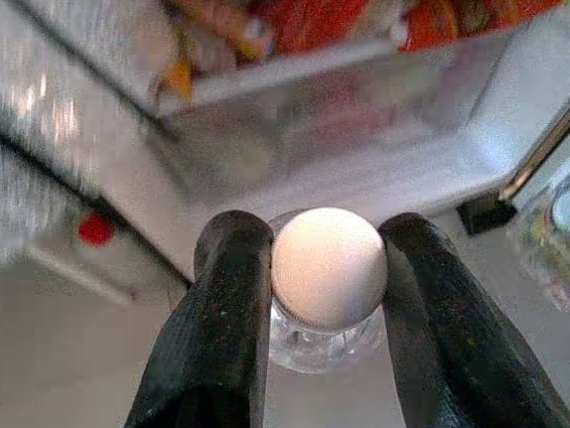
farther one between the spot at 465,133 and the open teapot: not in view
pixel of the white cap: 329,270
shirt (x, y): shirt not found
